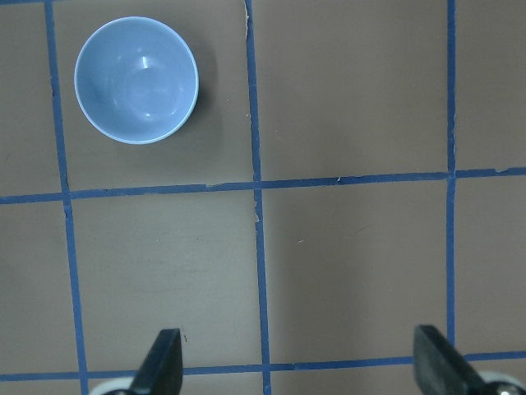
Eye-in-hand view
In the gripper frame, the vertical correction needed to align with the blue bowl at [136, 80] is 16.5 cm up.
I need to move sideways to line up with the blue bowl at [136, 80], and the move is 16.9 cm left.
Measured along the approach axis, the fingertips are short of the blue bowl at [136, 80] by 31.6 cm.
